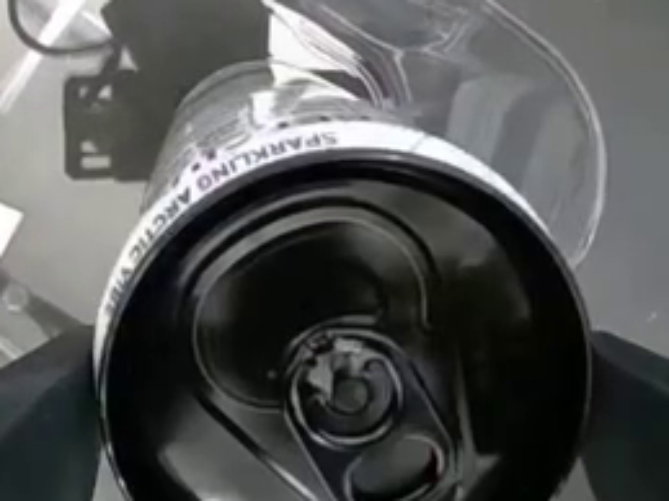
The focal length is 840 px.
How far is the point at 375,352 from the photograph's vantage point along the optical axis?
98 mm

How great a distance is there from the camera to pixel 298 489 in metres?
0.104

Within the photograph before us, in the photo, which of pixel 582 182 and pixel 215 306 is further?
pixel 582 182

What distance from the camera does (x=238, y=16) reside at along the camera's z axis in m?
0.233

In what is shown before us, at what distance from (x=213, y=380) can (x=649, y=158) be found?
198 mm

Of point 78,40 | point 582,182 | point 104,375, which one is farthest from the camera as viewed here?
point 582,182

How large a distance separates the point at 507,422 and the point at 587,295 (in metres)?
0.174

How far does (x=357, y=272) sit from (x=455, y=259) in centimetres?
1.1

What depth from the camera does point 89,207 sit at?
0.241 metres

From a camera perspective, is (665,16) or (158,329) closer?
(158,329)

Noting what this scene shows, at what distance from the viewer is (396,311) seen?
10.1 cm

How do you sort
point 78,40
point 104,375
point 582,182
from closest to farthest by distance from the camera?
point 104,375 → point 78,40 → point 582,182

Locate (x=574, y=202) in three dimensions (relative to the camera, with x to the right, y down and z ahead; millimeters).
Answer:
(72, -15, 261)

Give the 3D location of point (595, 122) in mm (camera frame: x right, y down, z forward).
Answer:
(77, -38, 256)

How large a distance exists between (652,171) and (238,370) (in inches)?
7.73

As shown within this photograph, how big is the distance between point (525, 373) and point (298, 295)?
0.029 meters

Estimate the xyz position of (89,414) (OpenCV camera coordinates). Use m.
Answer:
(-0.027, 0.018, 0.092)

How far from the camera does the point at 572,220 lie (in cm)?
26.2

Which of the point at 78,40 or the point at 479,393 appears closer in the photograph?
the point at 479,393

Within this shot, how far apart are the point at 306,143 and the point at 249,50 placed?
0.496ft

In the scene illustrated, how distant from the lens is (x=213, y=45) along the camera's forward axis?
23.4 centimetres

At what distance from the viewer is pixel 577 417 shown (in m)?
0.103

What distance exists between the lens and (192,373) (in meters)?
0.102
